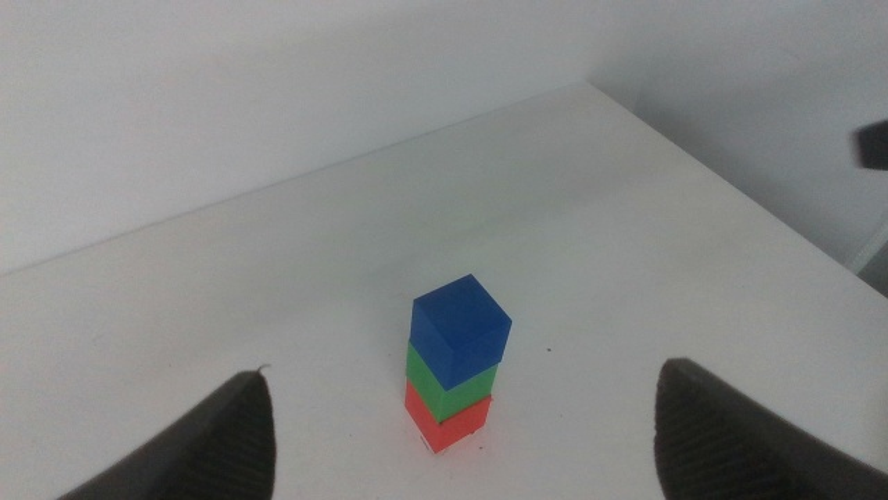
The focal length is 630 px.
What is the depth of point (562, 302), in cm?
61.4
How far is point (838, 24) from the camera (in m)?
0.76
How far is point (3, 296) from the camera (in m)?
0.59
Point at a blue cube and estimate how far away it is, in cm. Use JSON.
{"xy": [461, 325], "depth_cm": 42.1}
